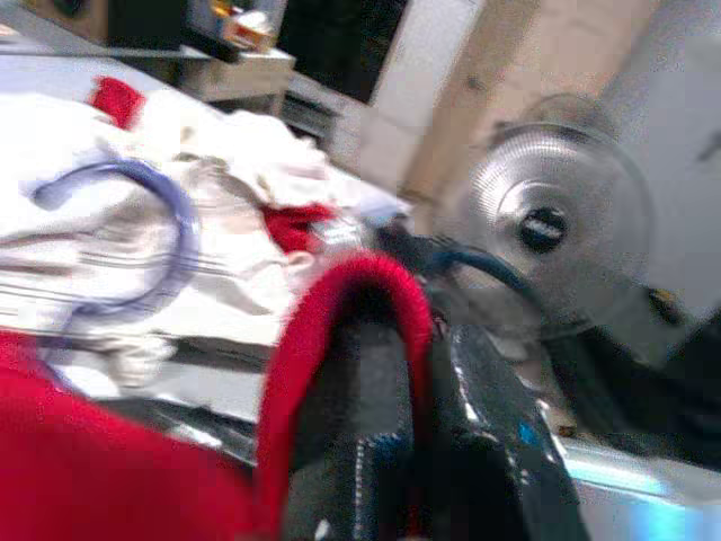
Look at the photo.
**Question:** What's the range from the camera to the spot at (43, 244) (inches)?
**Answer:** 13.7

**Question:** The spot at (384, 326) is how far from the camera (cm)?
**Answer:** 7.5

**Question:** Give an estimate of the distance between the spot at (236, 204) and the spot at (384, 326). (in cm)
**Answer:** 46.6

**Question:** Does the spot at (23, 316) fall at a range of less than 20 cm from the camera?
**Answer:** no

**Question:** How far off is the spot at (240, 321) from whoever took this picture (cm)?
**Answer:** 38.9

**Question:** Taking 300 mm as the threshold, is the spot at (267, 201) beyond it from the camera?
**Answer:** yes

